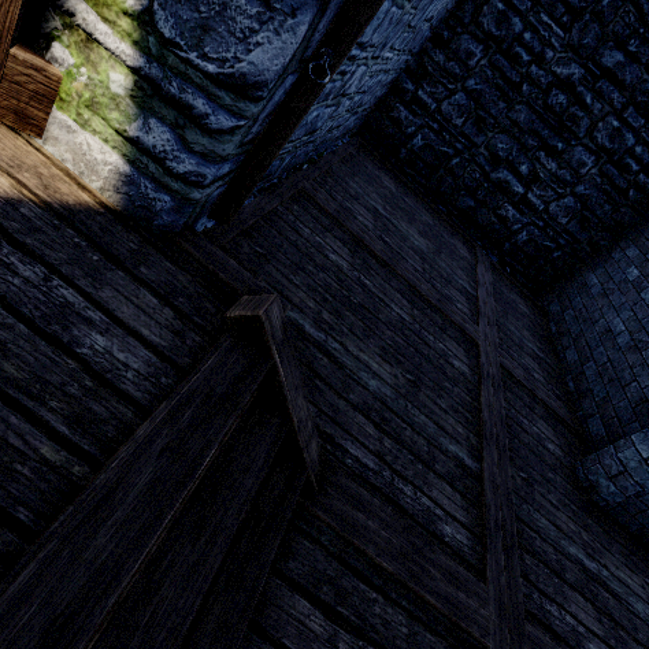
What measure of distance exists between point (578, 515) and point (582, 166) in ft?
18.2

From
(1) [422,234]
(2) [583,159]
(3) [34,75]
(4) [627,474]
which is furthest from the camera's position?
(2) [583,159]

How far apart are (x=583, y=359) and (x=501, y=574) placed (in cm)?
426

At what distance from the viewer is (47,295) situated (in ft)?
5.31

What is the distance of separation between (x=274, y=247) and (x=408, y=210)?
3468 mm

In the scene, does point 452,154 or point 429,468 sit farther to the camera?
point 452,154

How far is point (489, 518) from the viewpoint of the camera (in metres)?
3.19

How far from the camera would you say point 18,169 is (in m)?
1.86

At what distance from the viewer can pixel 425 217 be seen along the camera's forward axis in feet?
22.1

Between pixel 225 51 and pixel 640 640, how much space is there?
485 centimetres

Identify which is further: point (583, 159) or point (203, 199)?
point (583, 159)

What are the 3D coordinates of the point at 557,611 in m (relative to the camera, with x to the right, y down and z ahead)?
(1.62, 1.95, 3.13)

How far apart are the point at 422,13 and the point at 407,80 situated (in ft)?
7.94

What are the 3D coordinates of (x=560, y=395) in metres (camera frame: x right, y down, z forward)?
(3.10, 0.89, 5.66)

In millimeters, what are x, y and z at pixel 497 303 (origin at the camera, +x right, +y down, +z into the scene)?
(2599, -342, 6382)

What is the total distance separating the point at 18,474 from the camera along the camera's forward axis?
1.28 m

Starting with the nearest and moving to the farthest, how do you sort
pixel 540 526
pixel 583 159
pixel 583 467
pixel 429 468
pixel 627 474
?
pixel 429 468 → pixel 540 526 → pixel 627 474 → pixel 583 467 → pixel 583 159

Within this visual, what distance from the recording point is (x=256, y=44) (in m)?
1.54

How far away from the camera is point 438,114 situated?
22.8ft

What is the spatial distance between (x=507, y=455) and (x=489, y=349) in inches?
56.9

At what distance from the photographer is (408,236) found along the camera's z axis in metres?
5.77

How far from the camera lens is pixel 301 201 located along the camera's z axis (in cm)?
446

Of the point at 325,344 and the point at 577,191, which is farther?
the point at 577,191
